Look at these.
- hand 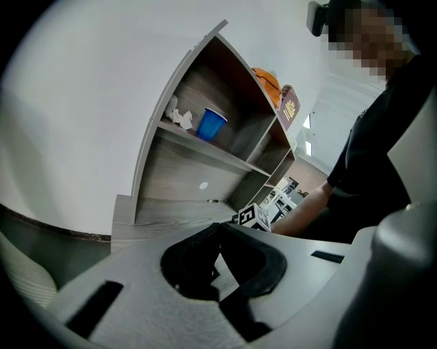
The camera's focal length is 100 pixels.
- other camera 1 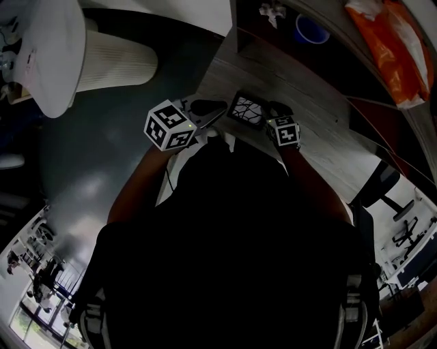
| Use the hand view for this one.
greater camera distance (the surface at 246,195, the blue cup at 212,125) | the surface at 246,195 |
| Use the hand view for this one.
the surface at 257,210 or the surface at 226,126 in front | the surface at 257,210 |
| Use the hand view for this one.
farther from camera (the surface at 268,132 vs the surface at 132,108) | the surface at 268,132 |
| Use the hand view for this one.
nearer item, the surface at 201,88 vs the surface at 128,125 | the surface at 128,125 |
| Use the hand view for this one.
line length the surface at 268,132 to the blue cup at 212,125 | 17.0 inches |
